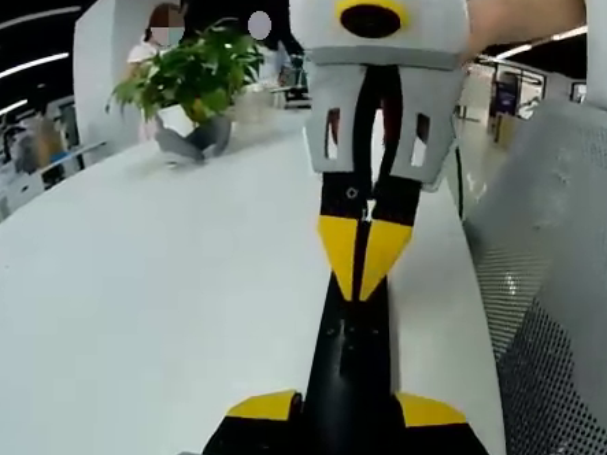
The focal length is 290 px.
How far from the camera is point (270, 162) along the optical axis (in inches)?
19.43

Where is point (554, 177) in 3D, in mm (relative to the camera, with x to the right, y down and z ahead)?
(195, -46, 163)

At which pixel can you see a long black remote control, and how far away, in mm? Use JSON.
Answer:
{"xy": [348, 363], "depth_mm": 123}

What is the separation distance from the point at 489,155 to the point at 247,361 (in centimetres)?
427.0

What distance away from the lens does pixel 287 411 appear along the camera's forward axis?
85mm

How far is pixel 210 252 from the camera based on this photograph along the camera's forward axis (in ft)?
0.814

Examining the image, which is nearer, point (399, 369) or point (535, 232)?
point (399, 369)

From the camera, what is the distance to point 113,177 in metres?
0.585

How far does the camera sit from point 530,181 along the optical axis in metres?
0.190

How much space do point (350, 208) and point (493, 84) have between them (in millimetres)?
6167

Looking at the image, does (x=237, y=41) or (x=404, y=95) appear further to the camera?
(x=237, y=41)

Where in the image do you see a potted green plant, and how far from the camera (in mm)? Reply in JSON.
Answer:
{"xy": [191, 76], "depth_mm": 528}

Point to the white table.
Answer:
(102, 309)

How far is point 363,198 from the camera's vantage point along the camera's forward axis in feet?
0.469

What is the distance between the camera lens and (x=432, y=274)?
196 millimetres

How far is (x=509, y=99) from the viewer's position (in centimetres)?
420.1

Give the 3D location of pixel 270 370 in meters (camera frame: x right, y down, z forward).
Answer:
(-0.019, 0.074, 0.138)

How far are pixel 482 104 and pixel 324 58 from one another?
19.838 ft

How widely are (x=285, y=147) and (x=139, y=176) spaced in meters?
0.325

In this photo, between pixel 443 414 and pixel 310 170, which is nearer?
pixel 443 414
